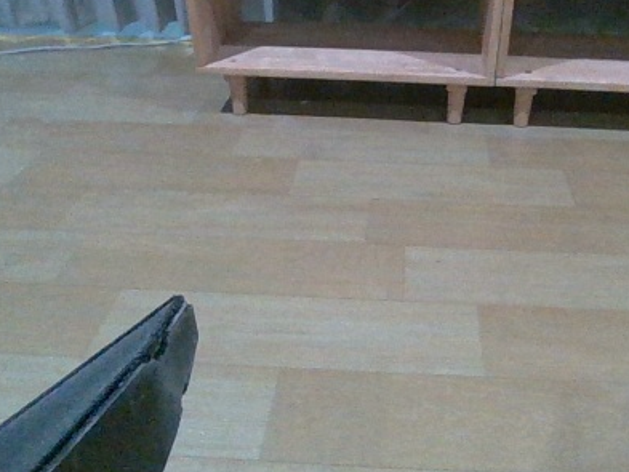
### Along the viewing direction, how far away is the plank floor seen at [408, 215]?
[A] 1034 millimetres
[B] 2112 millimetres
[C] 4313 millimetres
[D] 507 millimetres
[A] 1034 millimetres

### what depth is the spot at pixel [24, 0] at
[A] 2963 millimetres
[B] 1776 millimetres
[C] 4944 millimetres
[D] 8250 millimetres
[B] 1776 millimetres

### Okay, the spot at pixel [87, 244] versus the spot at pixel [514, 383]: which one's closer to the camera?
[A] the spot at pixel [514, 383]
[B] the spot at pixel [87, 244]
[A] the spot at pixel [514, 383]

### The spot at pixel [288, 325] or the spot at pixel [506, 426]: which one is farther away from the camera?
[A] the spot at pixel [506, 426]
[B] the spot at pixel [288, 325]
[B] the spot at pixel [288, 325]

